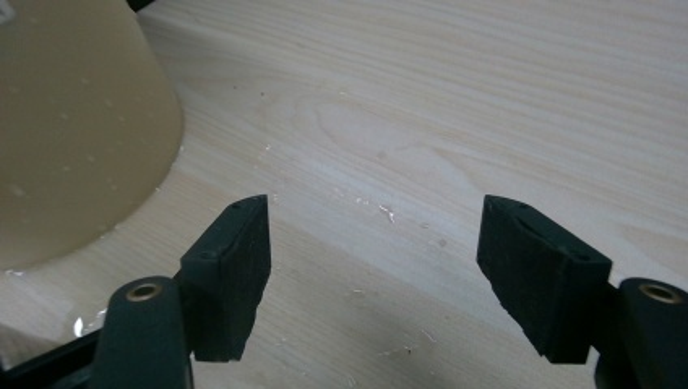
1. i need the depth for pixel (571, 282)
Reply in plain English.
0.067 m from the camera.
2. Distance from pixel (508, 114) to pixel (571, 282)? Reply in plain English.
It's about 0.143 m.
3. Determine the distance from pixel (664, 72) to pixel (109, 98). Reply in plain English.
I'd say 0.284 m.
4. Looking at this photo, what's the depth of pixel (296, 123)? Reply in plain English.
That's 0.192 m.
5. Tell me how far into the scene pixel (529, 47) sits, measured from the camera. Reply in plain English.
Looks like 0.215 m.
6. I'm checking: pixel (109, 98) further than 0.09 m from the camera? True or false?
True
